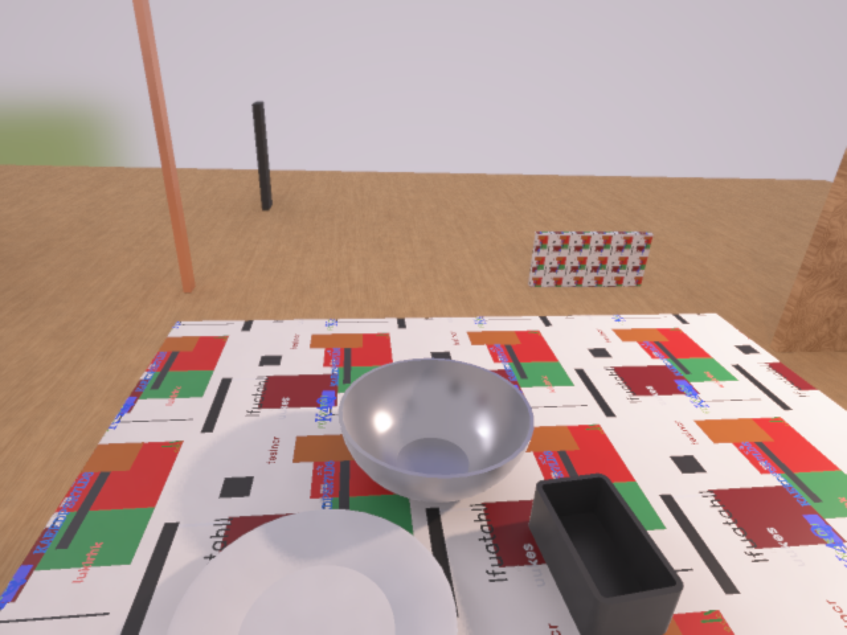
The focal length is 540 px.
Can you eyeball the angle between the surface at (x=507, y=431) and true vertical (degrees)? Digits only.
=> 32
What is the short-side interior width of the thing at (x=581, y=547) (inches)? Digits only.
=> 1.8
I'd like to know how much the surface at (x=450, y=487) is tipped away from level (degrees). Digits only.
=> 75
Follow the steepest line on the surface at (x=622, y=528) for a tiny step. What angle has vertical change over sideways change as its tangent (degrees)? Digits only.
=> 90
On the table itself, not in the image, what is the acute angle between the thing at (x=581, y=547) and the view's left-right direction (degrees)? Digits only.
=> 78
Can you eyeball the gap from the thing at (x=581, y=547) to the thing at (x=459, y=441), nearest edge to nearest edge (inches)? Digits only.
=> 0.7
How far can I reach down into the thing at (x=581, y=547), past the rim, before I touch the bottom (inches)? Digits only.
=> 1.3
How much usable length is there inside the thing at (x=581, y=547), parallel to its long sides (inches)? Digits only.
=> 3.3
